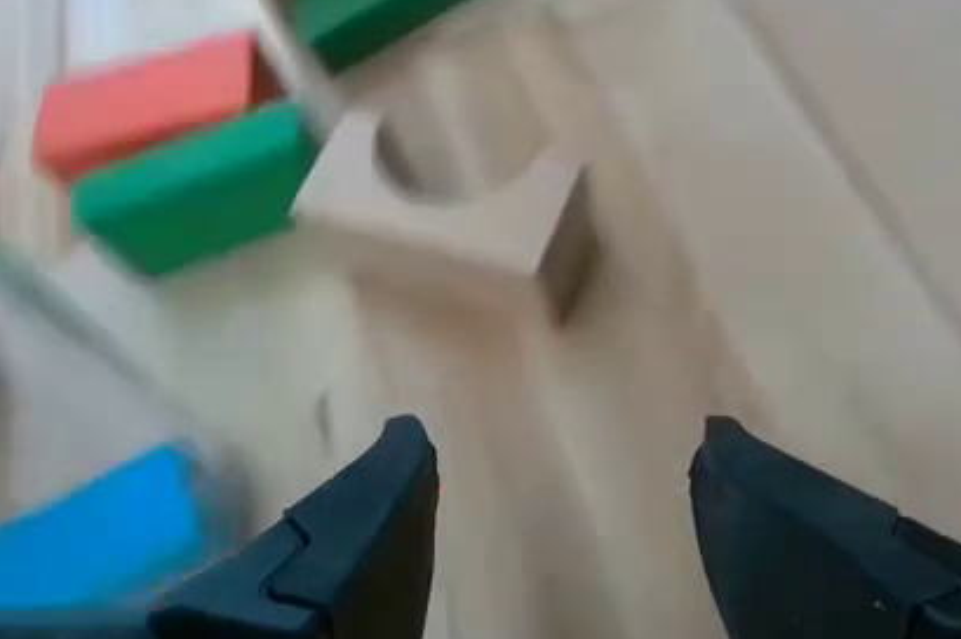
Question: Can you tell which is nearer the fingertips, the red bar at pixel x=149, y=99 or the tan arch block? Tell me briefly.
Answer: It would be the tan arch block.

Question: Please estimate the fingertips' distance from the green bar at pixel x=196, y=189. Measure in millimeters. Tell me briefly.
Answer: About 123 millimetres from the green bar at pixel x=196, y=189.

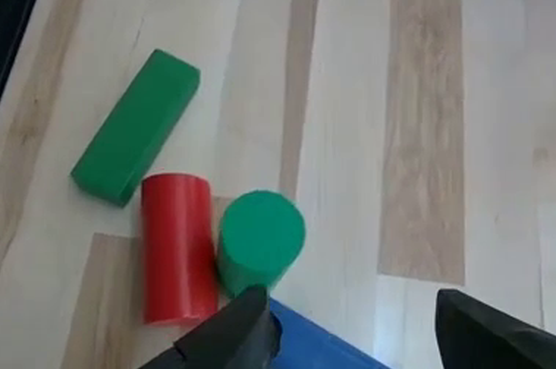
Question: Can you tell which is nearer the fingertips, the green bar at pixel x=137, y=125 or the red cylinder at pixel x=176, y=245? Tell me briefly.
Answer: It would be the red cylinder.

Question: Please estimate the fingertips' distance from the blue bar at pixel x=335, y=366. Measure in millimeters. Tell me briefly.
Answer: About 98 millimetres from the blue bar at pixel x=335, y=366.

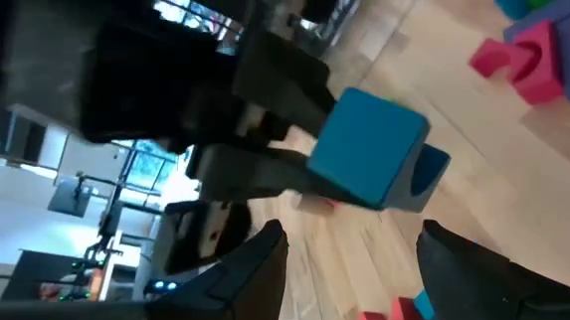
Question: Please estimate the fingertips' distance from the block at pixel x=368, y=149. Measure in millimeters. Tell me briefly.
Answer: About 31 millimetres from the block at pixel x=368, y=149.

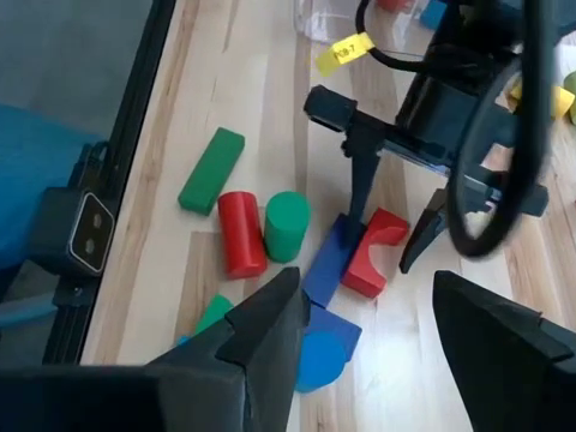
Question: Please estimate the fingertips' distance from the red cylinder. Measure in millimeters. Tell me briefly.
Answer: About 185 millimetres from the red cylinder.

